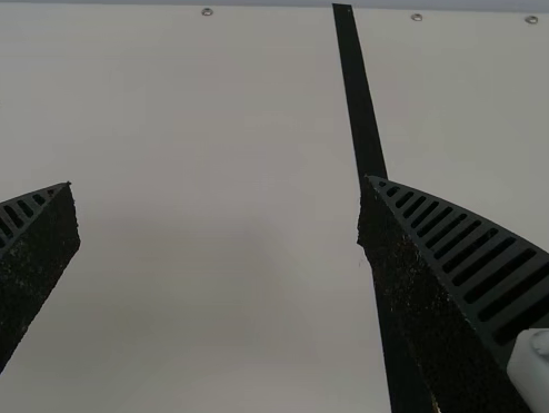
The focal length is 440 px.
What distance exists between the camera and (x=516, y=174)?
39.3cm

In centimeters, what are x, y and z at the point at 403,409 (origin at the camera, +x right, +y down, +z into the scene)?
(7.7, 12.1, 26.8)

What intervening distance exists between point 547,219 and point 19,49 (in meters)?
0.552

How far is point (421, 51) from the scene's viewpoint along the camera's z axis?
498 mm

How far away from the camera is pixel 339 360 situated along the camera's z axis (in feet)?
0.932

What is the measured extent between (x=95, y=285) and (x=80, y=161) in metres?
0.125

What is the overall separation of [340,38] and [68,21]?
0.328 meters

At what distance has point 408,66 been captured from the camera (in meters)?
0.480

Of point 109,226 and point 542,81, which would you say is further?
point 542,81

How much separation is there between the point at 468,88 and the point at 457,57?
5.4 centimetres

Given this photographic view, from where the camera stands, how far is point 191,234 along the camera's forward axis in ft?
1.098

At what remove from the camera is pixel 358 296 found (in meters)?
0.312

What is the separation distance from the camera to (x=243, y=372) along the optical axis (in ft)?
0.905

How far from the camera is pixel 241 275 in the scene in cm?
31.6

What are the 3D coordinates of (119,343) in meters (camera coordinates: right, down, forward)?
(-0.102, 0.090, 0.281)

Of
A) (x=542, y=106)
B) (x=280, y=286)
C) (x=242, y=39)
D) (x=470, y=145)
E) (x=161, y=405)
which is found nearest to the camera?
(x=161, y=405)

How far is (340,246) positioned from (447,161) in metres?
0.139

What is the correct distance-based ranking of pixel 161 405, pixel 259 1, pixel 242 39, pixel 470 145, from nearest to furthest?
pixel 161 405 → pixel 470 145 → pixel 242 39 → pixel 259 1

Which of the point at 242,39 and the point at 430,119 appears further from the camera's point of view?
the point at 242,39

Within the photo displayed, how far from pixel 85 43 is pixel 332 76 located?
0.283 meters

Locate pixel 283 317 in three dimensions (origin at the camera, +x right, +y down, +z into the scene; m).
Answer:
(0.006, 0.075, 0.299)

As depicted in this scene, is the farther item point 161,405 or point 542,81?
point 542,81

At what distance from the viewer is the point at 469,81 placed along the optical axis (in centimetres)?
46.9
